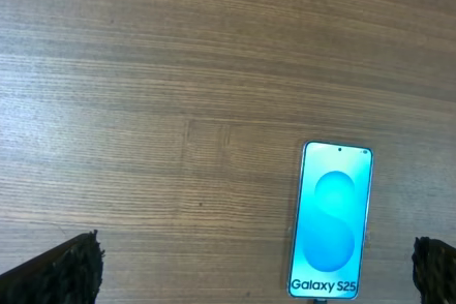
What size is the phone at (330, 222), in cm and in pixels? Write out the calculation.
True size ≈ 14.4 cm
Edge pixels: (322, 297), (339, 144)
Size in the image = √((339 − 322)² + (297 − 144)²) = 154 px
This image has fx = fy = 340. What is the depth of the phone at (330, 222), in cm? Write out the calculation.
Depth = focal length × true size ÷ size in the image = 340 × 14.4 ÷ 154 = 31.8 cm
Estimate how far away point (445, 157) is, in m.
0.351
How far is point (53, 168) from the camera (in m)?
0.275
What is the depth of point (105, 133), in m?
0.284
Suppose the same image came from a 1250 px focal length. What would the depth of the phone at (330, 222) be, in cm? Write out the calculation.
Depth = focal length × true size ÷ size in the image = 1250 × 14.4 ÷ 154 = 116.9 cm
